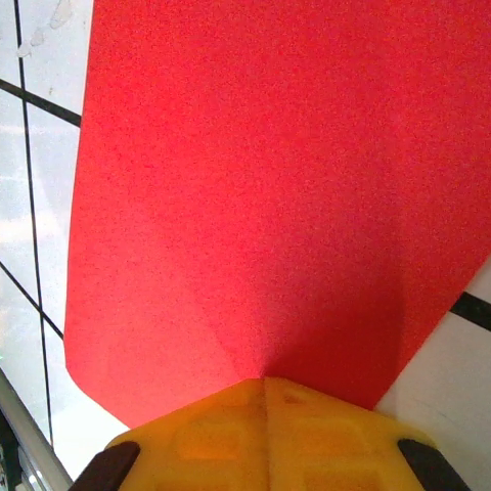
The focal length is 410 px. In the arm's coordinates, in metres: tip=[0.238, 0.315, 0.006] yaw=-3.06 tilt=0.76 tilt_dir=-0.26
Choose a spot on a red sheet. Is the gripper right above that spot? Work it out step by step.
Red sheet: pixel (303, 171)
Where the gripper would land: (268, 398)
Gap right in the picture ≈ 0.012 m
Gap up in the picture ≈ 0.051 m
Picture right, in the arm's axes = (cos(yaw), sin(yaw)) = (cos(-3.06), sin(-3.06)) = (-0.997, -0.082)
Picture up, in the arm's axes = (-sin(yaw), cos(yaw)) = (0.082, -0.997)
Move = gap right × picture right + gap up × picture up = 0.012 × (-0.997, -0.082) + 0.051 × (0.082, -0.997) = (-0.008, -0.052) m
Target = tip + move = (0.238, 0.315) + (-0.008, -0.052) = (0.230, 0.263) m
Length of the move = √((-0.008)² + (-0.052)²) = 0.053 m
Lined up (within 0.02 m)? 0.053 ≥ 0.02, so no
